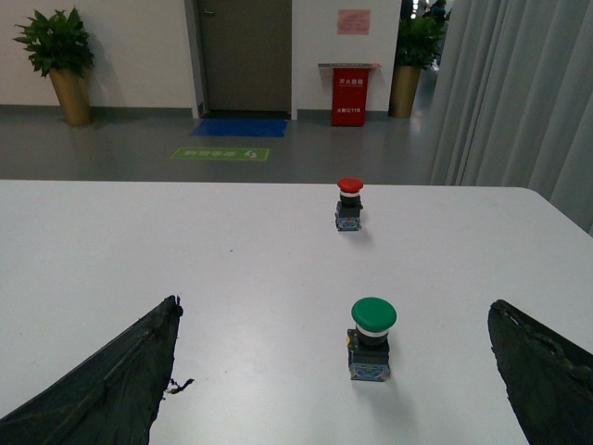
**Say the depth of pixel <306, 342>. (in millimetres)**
377

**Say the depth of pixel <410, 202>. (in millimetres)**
643

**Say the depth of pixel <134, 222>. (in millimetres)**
585

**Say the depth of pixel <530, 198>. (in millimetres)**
667

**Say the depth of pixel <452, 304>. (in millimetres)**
429

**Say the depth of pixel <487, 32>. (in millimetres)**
1331

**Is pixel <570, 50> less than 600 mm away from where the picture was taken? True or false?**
False

